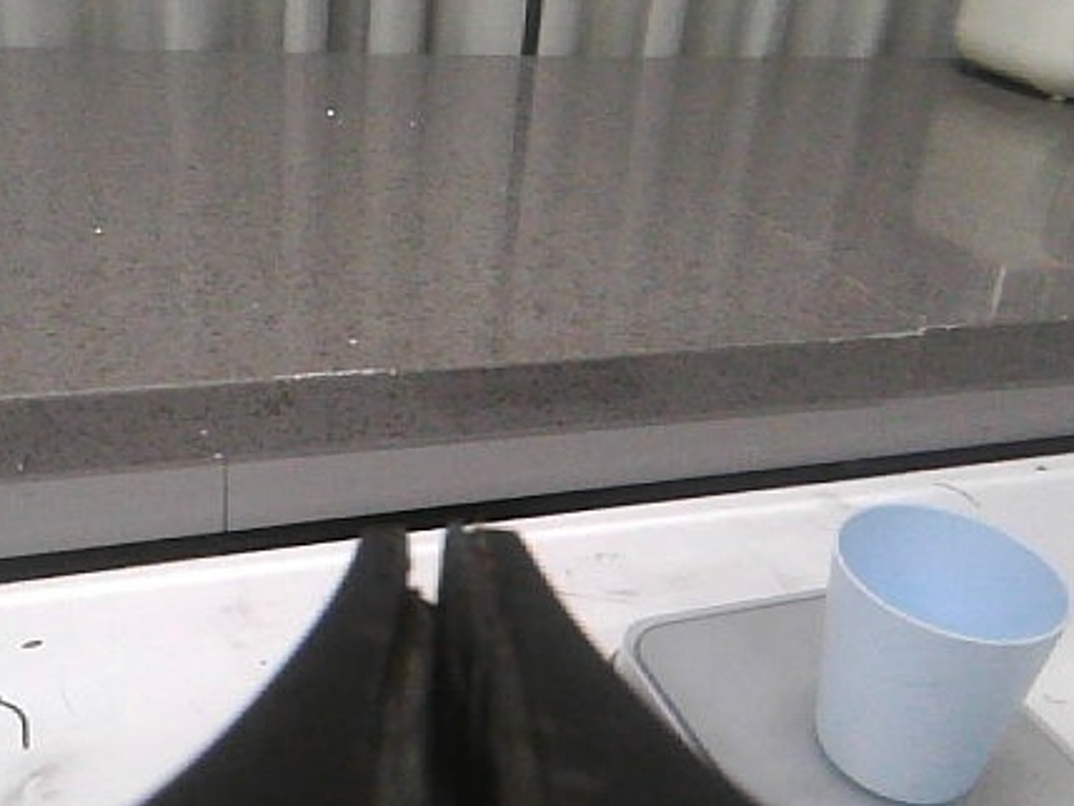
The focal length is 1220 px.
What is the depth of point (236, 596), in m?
0.565
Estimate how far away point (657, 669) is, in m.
0.483
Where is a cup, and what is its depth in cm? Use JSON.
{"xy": [927, 654], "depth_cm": 39.1}
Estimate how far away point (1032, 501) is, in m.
0.697
